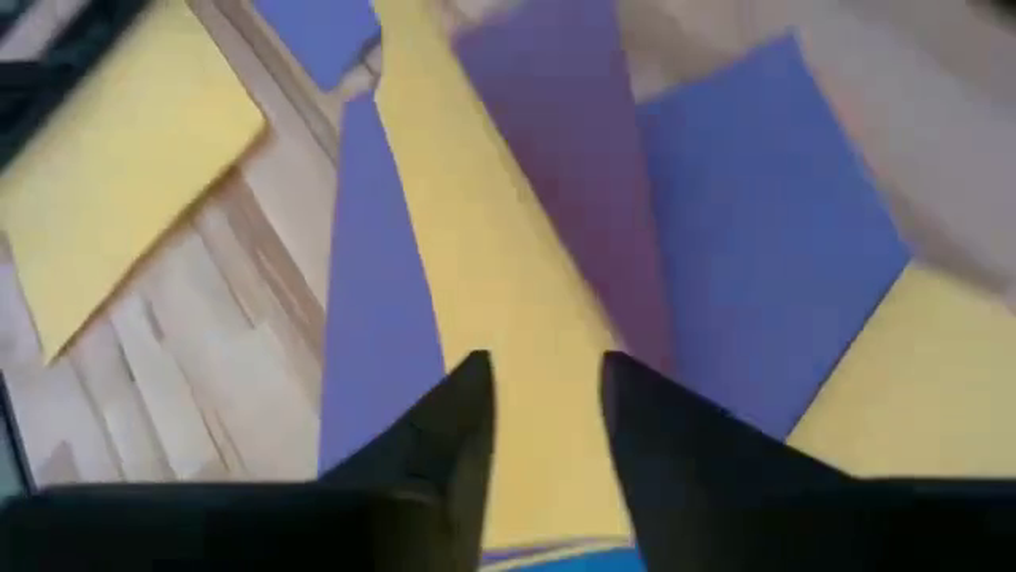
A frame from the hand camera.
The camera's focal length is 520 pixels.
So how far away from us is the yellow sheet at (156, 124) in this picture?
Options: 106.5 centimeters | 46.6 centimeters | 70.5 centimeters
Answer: 46.6 centimeters
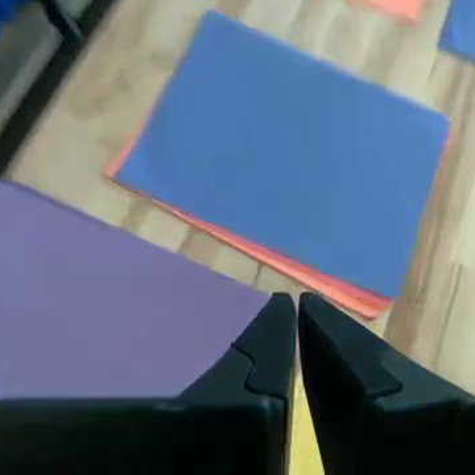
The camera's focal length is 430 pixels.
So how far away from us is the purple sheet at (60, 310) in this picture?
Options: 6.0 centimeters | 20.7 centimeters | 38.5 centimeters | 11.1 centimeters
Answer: 38.5 centimeters
